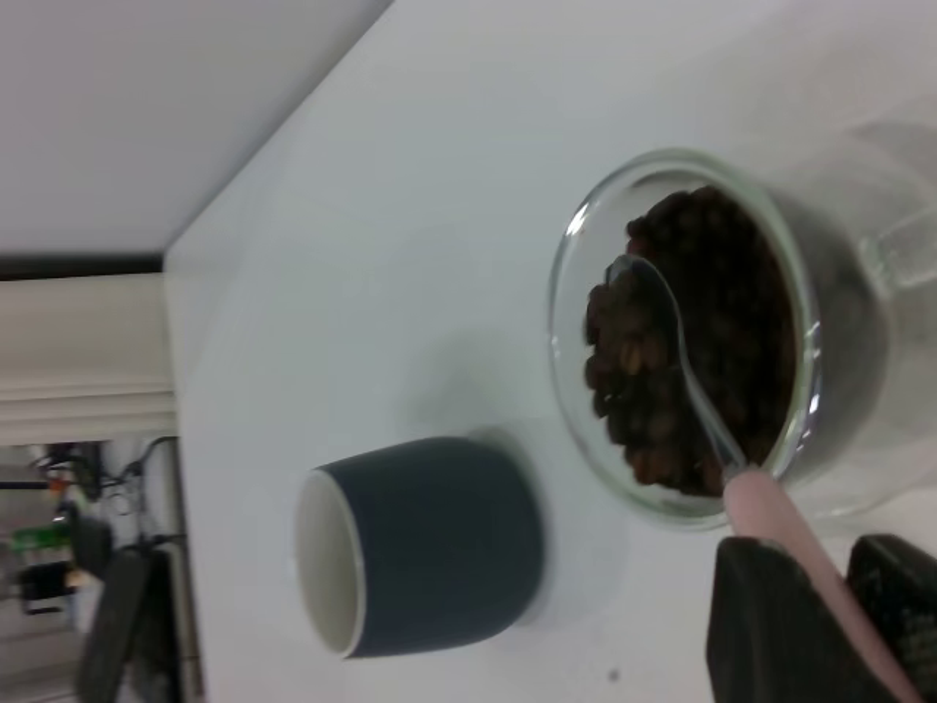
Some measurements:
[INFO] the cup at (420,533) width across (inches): 4.4
